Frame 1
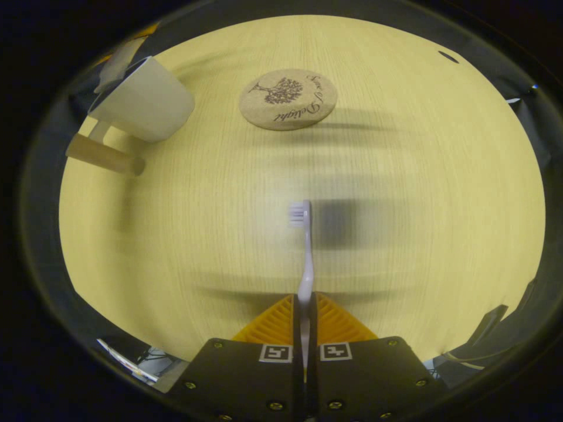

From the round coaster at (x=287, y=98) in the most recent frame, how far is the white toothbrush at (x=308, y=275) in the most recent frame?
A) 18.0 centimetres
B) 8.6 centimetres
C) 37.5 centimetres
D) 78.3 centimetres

A

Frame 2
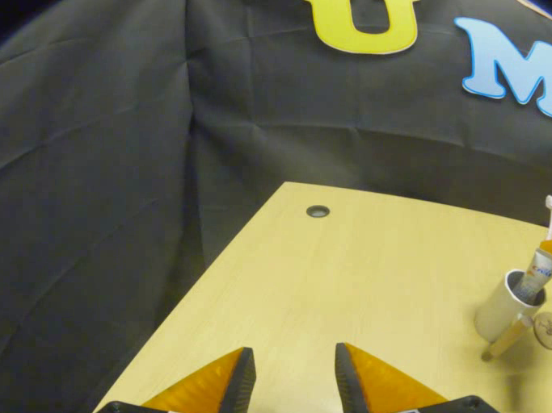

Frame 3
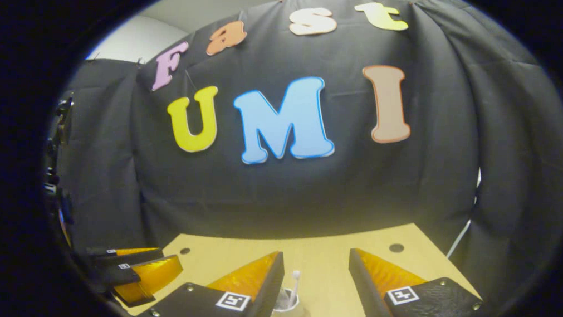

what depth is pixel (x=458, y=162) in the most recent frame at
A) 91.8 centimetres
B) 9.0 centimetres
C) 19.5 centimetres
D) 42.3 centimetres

D

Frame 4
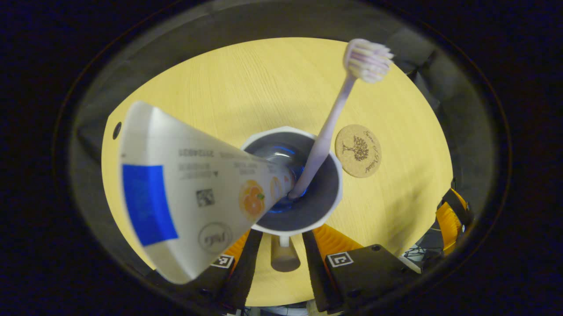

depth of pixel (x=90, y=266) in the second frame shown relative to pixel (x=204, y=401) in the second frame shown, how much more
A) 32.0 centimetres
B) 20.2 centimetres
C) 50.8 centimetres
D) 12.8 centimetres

C

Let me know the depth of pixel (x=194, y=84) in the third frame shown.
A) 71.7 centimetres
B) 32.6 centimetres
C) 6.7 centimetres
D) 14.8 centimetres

A

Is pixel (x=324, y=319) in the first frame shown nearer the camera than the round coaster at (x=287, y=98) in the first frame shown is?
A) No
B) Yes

B

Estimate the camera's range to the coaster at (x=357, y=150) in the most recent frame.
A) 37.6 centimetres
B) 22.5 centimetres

B

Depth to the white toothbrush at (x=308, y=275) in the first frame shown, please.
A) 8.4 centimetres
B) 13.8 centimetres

B

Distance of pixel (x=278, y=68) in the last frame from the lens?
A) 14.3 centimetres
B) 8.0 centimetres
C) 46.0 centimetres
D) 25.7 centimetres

D

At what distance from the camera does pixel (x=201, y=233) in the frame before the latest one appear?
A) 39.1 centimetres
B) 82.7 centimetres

B

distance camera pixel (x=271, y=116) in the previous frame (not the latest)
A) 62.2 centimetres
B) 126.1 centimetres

A

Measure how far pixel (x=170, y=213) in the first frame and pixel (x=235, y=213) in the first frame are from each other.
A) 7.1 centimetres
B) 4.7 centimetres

A

